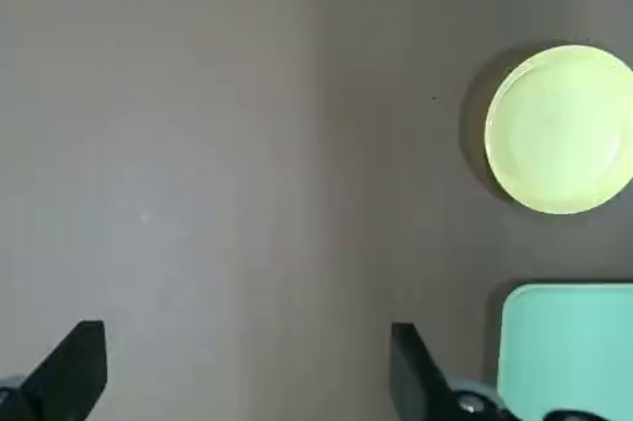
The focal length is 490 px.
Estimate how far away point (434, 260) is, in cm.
56.2
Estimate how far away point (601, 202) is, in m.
0.538
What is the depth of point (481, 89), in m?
0.540
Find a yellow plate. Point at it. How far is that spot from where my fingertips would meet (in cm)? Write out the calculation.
Where the fingertips would meet: at (250, 330), depth ~ 15.6 cm
Yellow plate: at (567, 126), depth ~ 54.3 cm
Ahead = object depth - fingertip depth = 54.3 - 15.6 = 38.7 cm
Right of the fingertips ~ 33.8 cm
Down from the fingertips ~ -10.4 cm
Total distance = sqrt(ahead**2 + right**2 + down**2) = sqrt(38.7**2 + 33.8**2 + (-10.4)**2) = 52.4 cm
